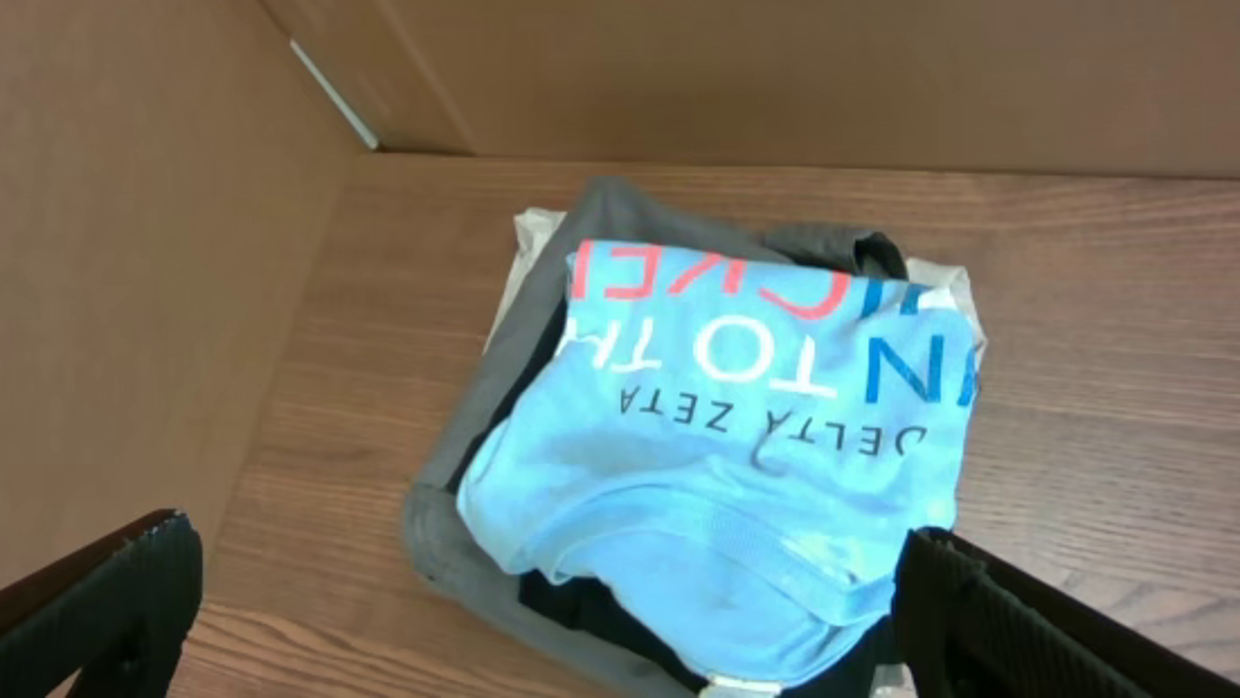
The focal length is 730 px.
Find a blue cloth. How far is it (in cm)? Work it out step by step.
Location: (716, 462)
Endpoints: (495, 427), (953, 503)
Span in the image = sqrt((953 - 495)**2 + (503 - 427)**2) = 464 px
Actual span ~ 20.9 cm
Distance = focal length * actual span / span in the image = 730 * 20.9 / 464 = 32.9 cm
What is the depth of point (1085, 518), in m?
0.405
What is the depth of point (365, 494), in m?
0.523
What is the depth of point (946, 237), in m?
0.493
